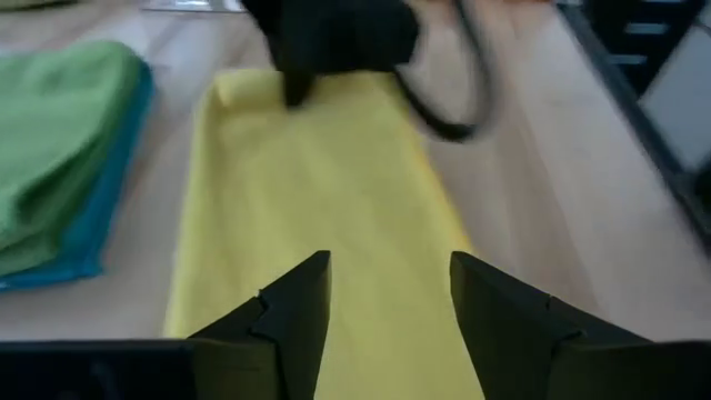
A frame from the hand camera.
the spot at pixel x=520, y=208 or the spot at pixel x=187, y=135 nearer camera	the spot at pixel x=520, y=208
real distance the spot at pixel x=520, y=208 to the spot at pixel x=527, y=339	15.2 centimeters
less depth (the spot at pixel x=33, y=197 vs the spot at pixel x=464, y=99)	the spot at pixel x=33, y=197
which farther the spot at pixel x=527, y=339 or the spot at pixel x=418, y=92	the spot at pixel x=418, y=92
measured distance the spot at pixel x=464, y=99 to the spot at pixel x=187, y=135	20.4 centimeters
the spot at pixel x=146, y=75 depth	27.5 centimeters
